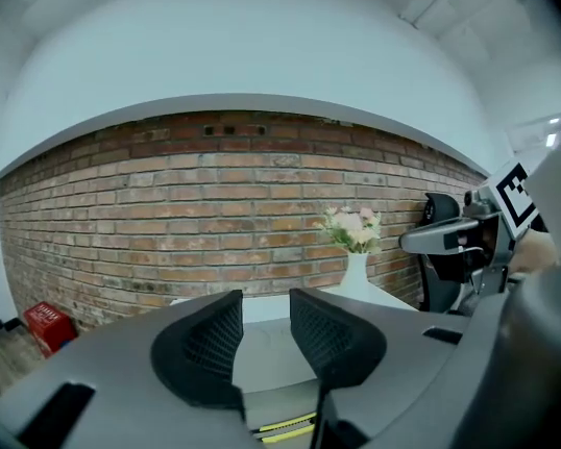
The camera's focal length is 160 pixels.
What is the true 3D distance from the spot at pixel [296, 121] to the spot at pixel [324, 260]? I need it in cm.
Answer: 54.8
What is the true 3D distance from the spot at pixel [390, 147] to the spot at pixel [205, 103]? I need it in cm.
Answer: 80.5
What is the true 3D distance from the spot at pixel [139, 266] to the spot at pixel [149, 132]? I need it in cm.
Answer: 50.6
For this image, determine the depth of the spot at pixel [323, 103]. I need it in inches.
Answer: 16.6
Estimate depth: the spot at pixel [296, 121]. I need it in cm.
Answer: 53.2
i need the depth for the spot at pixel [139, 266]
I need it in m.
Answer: 0.441
